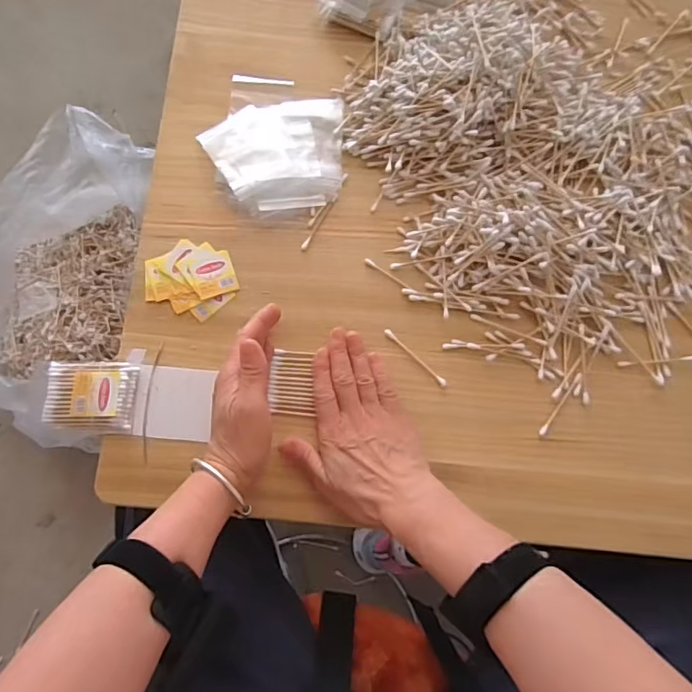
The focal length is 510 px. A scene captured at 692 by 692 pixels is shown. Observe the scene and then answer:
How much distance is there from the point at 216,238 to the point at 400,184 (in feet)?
0.626

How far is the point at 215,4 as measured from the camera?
540 mm

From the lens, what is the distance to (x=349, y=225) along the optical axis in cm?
50.3

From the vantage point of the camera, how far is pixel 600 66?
1.877 feet

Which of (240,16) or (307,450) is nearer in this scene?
(307,450)

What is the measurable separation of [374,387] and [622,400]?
21.6 cm

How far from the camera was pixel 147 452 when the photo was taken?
441 mm

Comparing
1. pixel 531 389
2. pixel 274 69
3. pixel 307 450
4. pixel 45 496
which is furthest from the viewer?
pixel 45 496

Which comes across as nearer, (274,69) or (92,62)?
(274,69)

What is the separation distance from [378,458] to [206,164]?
332mm

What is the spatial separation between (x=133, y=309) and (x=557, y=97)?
1.503ft

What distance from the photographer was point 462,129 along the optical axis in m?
0.498

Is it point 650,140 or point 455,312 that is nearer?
point 455,312

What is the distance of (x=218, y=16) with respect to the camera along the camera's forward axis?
1.768 feet

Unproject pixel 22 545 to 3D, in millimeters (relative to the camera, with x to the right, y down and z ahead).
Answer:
(-587, 360, 887)

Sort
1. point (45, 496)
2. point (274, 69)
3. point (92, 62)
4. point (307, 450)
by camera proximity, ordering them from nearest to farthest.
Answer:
1. point (307, 450)
2. point (274, 69)
3. point (45, 496)
4. point (92, 62)

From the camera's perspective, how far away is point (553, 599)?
337mm

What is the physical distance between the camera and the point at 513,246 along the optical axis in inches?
19.35

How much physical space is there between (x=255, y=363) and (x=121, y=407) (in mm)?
144

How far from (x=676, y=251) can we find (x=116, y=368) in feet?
1.729

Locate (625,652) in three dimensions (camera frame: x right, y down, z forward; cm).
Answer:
(14.6, 16.3, 31.3)

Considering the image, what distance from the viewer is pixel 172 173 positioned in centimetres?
49.5

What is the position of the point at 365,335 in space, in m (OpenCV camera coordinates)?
(0.015, -0.011, 0.480)
